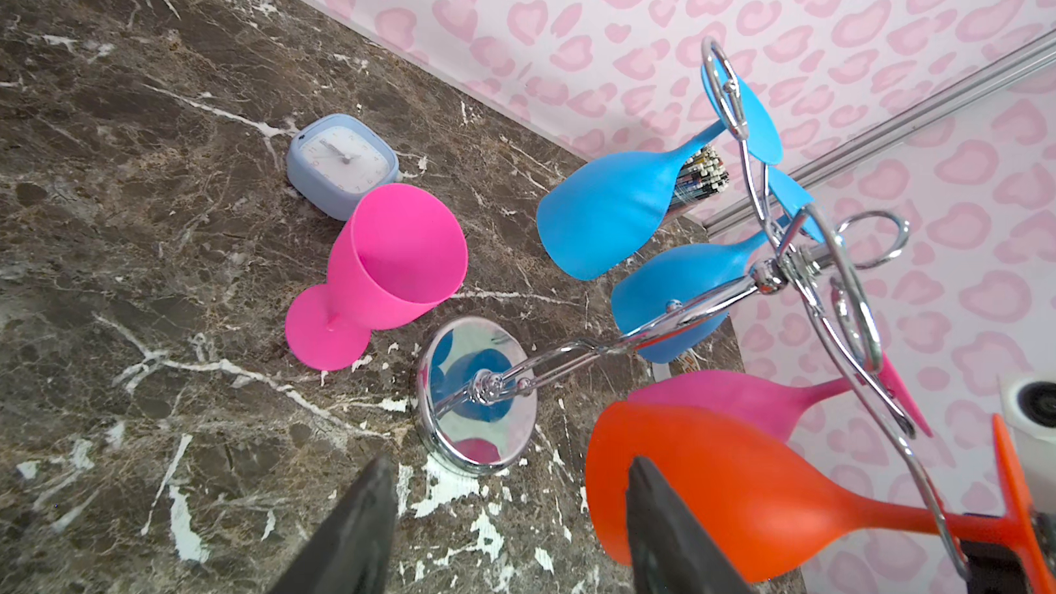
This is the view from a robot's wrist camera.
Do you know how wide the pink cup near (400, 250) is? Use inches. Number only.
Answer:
2.6
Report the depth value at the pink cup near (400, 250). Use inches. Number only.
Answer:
13.1
